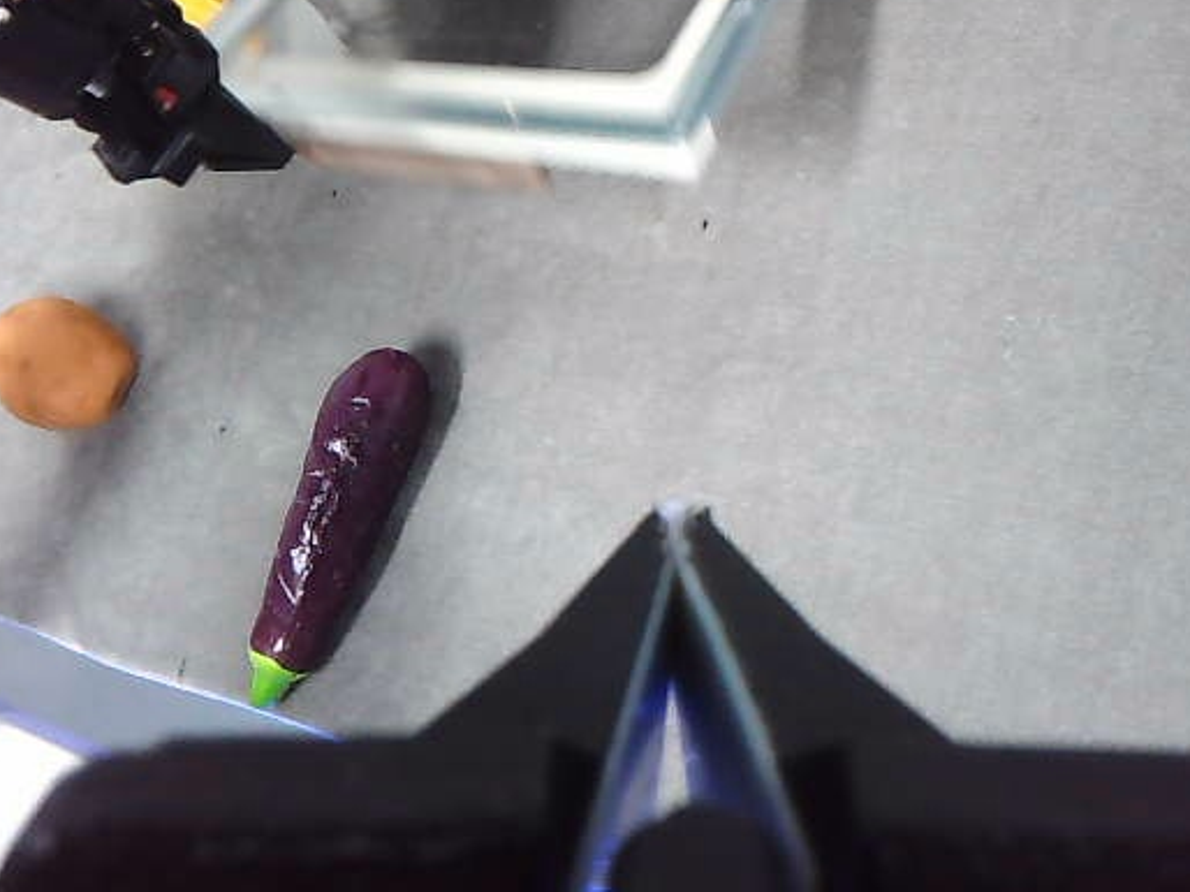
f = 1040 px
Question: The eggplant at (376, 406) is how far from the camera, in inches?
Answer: Approx. 18.4 in.

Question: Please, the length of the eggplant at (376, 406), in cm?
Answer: Approx. 16.4 cm.

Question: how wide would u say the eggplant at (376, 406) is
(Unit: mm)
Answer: Approx. 40 mm.

